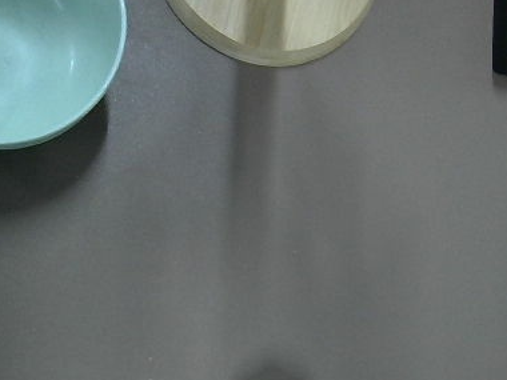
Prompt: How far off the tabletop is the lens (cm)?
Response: Approx. 36.1 centimeters.

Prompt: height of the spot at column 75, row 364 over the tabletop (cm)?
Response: Approx. 0.0 centimeters.

